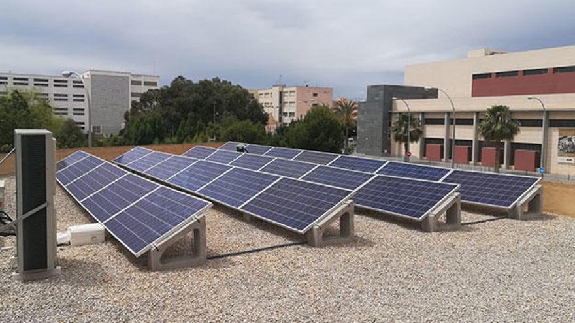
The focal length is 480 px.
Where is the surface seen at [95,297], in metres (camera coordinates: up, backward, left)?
(-2.72, -9.49, 3.82)

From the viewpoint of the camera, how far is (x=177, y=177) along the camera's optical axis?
22562 mm

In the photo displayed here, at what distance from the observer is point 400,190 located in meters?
18.2

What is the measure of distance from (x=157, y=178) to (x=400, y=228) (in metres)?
13.2

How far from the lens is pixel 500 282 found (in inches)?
444

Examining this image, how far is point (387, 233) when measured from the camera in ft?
51.9

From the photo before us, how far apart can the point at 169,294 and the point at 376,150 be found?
2539 inches

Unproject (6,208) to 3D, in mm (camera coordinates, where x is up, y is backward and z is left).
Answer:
(-1921, -19469, 11484)

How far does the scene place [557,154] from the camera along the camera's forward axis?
1977 inches

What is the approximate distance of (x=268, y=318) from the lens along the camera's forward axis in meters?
8.88

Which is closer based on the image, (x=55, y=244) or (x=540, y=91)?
(x=55, y=244)

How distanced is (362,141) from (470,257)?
61801 mm

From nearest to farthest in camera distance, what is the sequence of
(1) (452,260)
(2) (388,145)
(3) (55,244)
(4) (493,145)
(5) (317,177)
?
(3) (55,244)
(1) (452,260)
(5) (317,177)
(4) (493,145)
(2) (388,145)

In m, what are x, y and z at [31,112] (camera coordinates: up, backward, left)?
(5.13, -49.88, 26.75)

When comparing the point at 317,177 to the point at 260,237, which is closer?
the point at 260,237

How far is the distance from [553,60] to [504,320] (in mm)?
62029

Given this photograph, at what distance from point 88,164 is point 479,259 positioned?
62.9ft

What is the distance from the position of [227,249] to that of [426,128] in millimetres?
57660

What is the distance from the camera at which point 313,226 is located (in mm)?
13703

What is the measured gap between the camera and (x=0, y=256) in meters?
12.2

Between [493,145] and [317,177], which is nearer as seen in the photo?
[317,177]

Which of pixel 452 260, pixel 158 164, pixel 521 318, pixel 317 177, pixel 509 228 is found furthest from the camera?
pixel 158 164

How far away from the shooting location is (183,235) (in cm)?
1147
